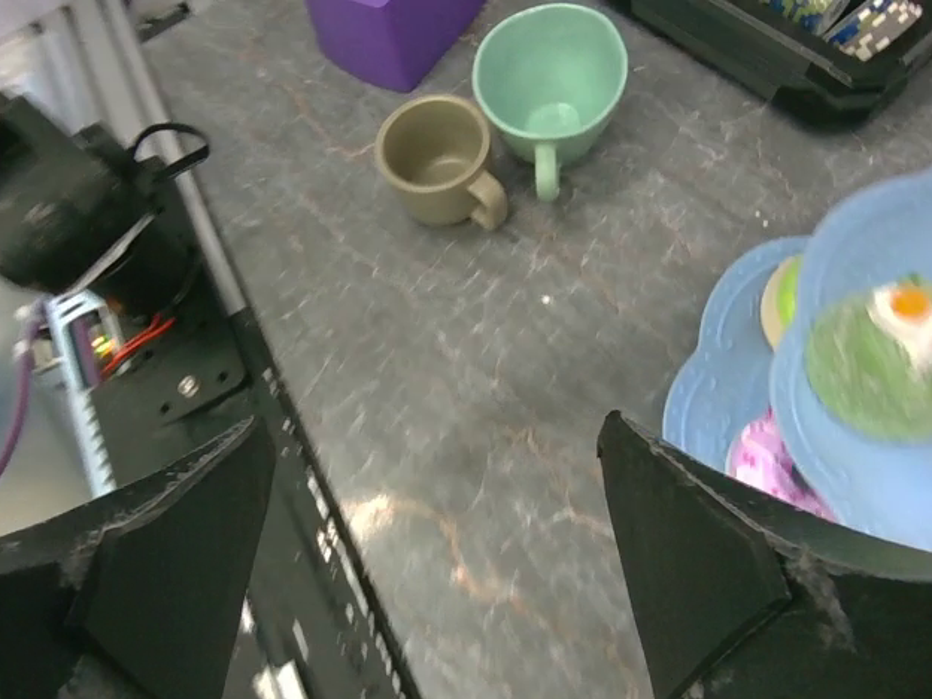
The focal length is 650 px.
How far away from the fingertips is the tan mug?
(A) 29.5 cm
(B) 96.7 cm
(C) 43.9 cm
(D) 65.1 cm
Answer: (A) 29.5 cm
